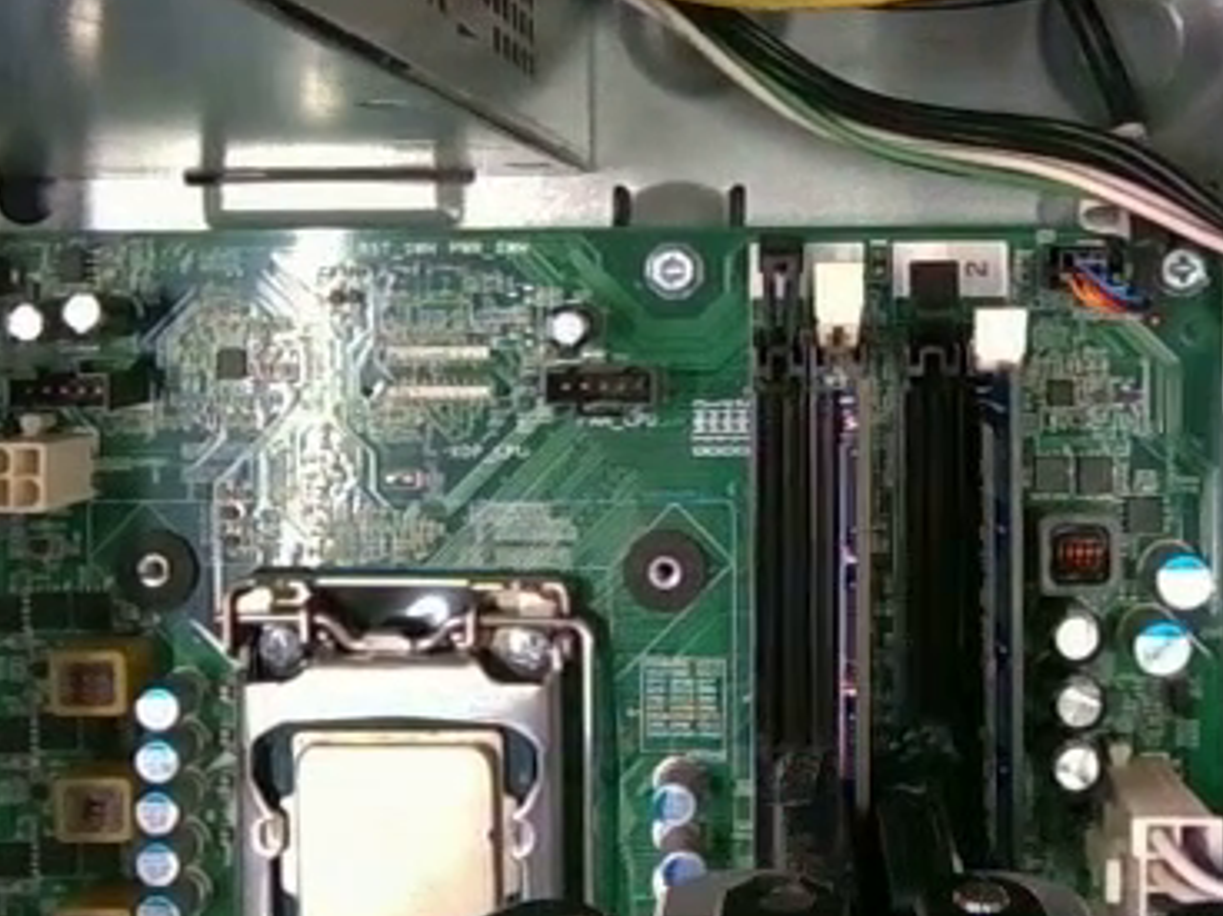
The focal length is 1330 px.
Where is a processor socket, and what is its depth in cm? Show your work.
Location: (414, 704)
Opposite edges: (242, 797), (582, 781)
Size in the image = sqrt((582 - 242)^2 + (797 - 781)^2) = 340 px
Real size ≈ 4.8 cm
Depth = focal length * real size / size in the image = 1330 * 4.8 / 340 = 18.8 cm
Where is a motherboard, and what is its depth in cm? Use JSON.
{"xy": [221, 614], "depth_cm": 19.0}
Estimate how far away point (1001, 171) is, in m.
0.188
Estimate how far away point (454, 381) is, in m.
0.191
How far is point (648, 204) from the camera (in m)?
0.200
